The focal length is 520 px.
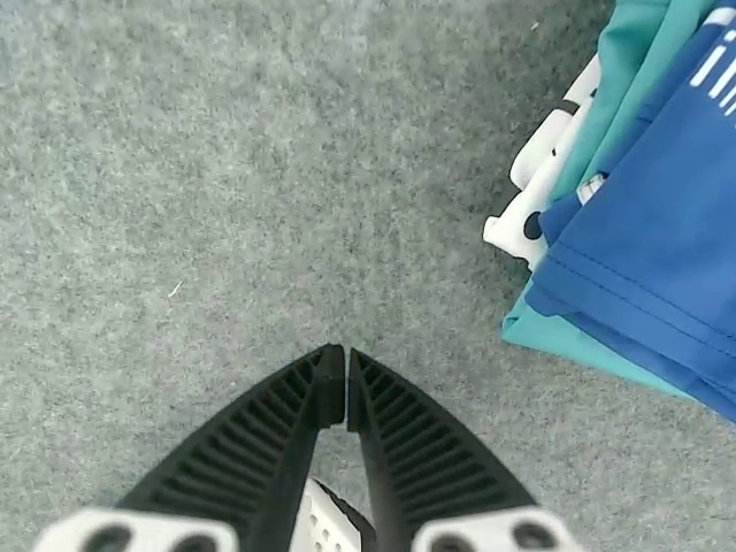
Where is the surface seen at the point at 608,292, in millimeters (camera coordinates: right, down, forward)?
(76, 5, 172)

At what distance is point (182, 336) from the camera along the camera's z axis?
24.4 centimetres

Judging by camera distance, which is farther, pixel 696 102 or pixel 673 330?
pixel 673 330

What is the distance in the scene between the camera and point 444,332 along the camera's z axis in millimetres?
246

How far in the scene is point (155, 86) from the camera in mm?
211

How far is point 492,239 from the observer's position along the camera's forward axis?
20.7 cm

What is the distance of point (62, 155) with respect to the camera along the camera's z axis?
218mm

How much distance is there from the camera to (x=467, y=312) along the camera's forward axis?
0.800 feet

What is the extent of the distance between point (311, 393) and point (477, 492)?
0.043 metres

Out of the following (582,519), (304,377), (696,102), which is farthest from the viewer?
(582,519)

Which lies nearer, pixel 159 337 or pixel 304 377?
pixel 304 377

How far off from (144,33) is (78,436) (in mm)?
191

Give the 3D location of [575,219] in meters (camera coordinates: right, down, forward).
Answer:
(0.065, -0.019, 0.171)

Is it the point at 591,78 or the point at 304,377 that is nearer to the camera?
the point at 304,377

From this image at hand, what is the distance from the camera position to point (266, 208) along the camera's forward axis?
227 millimetres

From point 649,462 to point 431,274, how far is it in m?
0.159

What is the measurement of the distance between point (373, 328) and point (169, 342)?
96 millimetres

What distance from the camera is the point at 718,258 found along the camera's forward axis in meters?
0.174

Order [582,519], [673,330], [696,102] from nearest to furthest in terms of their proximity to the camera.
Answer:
[696,102]
[673,330]
[582,519]

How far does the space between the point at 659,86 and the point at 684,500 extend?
0.232m

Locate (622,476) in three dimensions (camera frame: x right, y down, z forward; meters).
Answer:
(0.129, 0.106, 0.276)

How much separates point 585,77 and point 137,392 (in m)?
0.242

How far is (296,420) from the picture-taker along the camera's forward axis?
104mm
